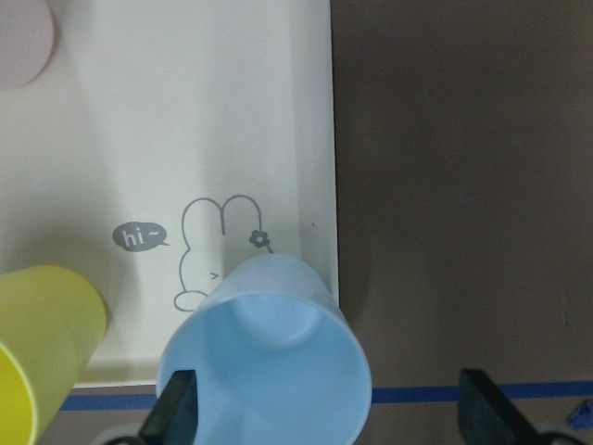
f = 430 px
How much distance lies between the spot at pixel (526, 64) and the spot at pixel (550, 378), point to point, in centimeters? About 17.6 cm apart.
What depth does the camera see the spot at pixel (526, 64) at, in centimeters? It's roughly 21.2 cm from the lens.
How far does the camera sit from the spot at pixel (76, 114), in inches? Estimated at 8.4 in.
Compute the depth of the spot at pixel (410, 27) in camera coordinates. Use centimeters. Estimated at 20.7 cm.
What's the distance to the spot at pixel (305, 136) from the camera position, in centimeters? 21.6 cm.
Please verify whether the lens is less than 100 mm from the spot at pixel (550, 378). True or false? False
